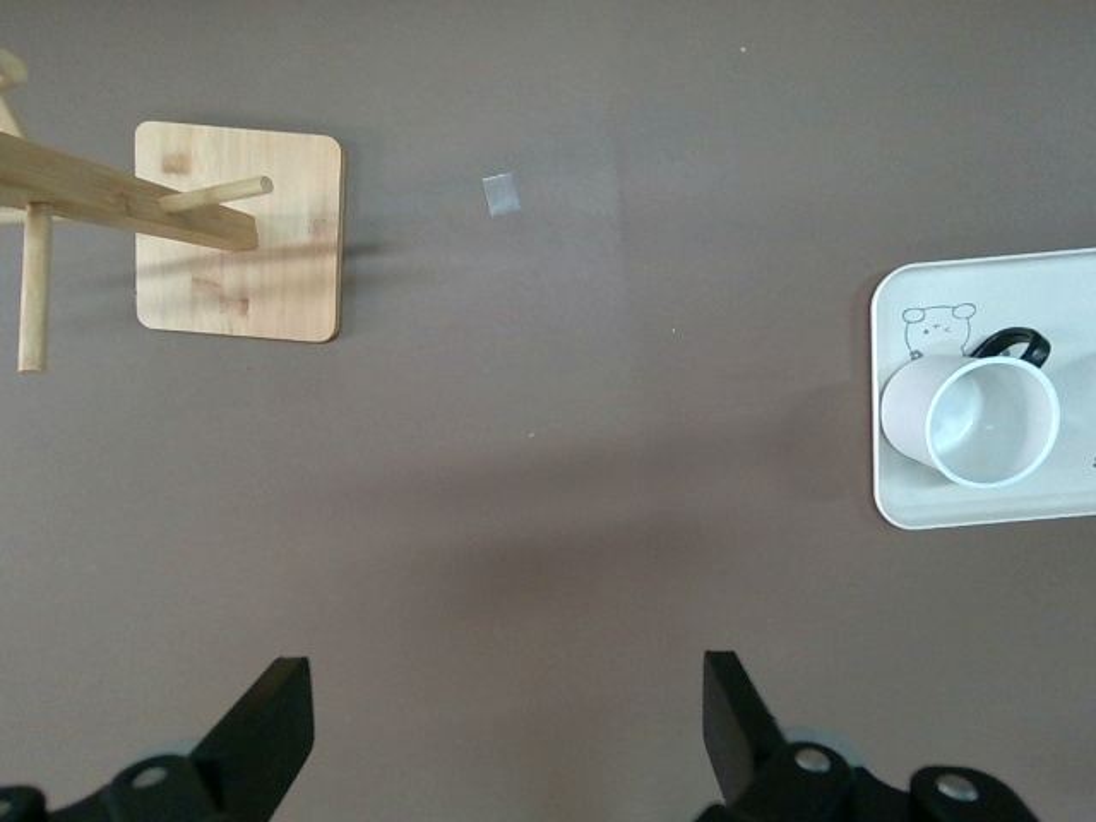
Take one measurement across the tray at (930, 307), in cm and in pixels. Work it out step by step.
Real span ≈ 22.0 cm
Opposite edges: (983, 259), (983, 523)
Apparent span = 523 − 259 = 264 px
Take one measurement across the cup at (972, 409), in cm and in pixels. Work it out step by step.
Real span ≈ 10.1 cm
Opposite edges: (955, 357), (999, 486)
Apparent span = √((999 − 955)² + (486 − 357)²) = 136 px
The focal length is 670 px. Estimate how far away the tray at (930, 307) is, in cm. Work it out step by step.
Distance from the camera = focal length × real span ÷ apparent span = 670 × 22.0 ÷ 264 = 55.8 cm
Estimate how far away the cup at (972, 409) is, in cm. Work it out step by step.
Distance from the camera = focal length × real span ÷ apparent span = 670 × 10.1 ÷ 136 = 49.8 cm
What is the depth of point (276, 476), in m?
0.559
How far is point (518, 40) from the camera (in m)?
0.507
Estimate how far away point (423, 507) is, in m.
0.562
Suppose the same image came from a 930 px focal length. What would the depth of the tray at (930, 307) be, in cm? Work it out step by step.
Distance from the camera = focal length × real span ÷ apparent span = 930 × 22.0 ÷ 264 = 77.5 cm
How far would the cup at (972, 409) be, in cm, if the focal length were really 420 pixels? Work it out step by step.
Distance from the camera = focal length × real span ÷ apparent span = 420 × 10.1 ÷ 136 = 31.2 cm
